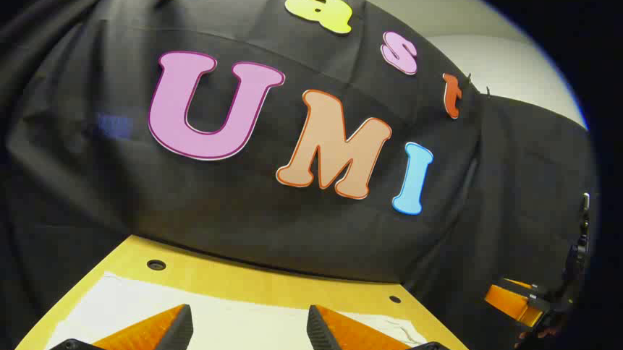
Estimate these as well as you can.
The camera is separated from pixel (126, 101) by 47.2 cm.
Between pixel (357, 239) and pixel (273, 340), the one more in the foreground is pixel (273, 340).
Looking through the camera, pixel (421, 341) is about 47.1 cm away.
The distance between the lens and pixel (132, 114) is 48.8 cm.
